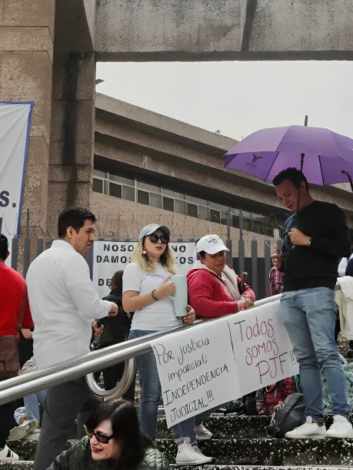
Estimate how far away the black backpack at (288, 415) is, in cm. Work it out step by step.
Opposite edges: (268, 434), (304, 401)
Actual size ≈ 32.5 cm
Apparent size = sqrt((304 - 268)^2 + (434 - 401)^2) = 49 px
Focal length ≈ 850 px
Distance from the camera = focal length * actual size / apparent size = 850 * 32.5 / 49 = 563.8 cm
